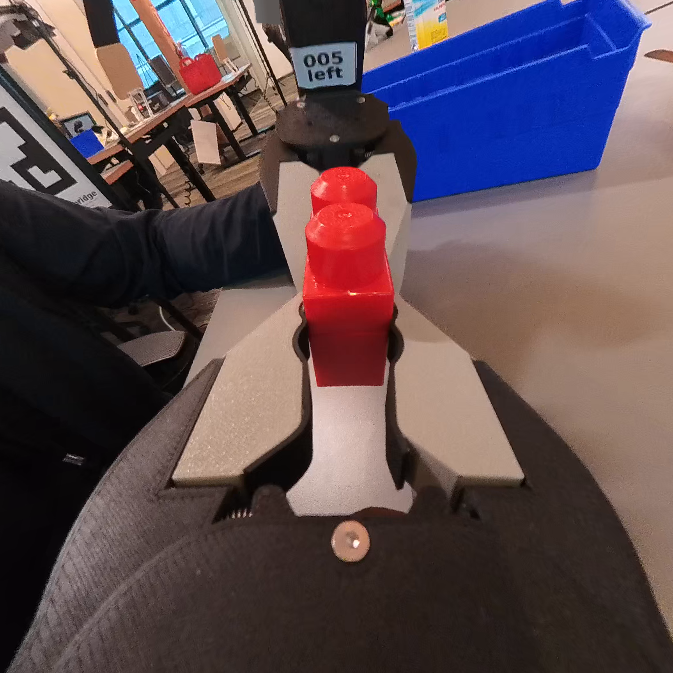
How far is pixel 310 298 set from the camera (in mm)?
106

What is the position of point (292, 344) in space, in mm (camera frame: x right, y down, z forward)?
(-14, 2, 101)

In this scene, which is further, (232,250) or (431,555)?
(232,250)

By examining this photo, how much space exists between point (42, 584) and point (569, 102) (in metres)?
0.581

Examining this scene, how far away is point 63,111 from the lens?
3.670 m

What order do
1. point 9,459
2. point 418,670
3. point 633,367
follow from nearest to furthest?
1. point 418,670
2. point 633,367
3. point 9,459

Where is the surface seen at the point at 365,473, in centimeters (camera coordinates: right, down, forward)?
(1.8, 8.1, 19.1)

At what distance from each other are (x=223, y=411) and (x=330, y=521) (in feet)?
0.127

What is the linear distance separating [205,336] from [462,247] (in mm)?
278

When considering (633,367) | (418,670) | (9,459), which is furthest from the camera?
(9,459)

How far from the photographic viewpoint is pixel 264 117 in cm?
473.9

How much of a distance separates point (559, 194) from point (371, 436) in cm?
27.6

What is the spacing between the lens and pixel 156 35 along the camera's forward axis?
3.761 m

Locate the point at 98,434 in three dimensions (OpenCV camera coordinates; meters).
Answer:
(-0.241, 0.099, 0.335)

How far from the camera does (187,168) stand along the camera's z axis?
105.21 inches

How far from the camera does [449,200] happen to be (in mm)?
337

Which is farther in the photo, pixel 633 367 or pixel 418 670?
pixel 633 367

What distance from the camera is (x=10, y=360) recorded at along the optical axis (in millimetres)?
293

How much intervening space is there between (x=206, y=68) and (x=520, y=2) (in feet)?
12.810

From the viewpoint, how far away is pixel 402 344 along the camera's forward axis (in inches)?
3.95

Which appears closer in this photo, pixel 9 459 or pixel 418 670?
pixel 418 670

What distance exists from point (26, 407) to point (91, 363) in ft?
0.226

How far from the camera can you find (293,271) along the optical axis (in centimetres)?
16.8
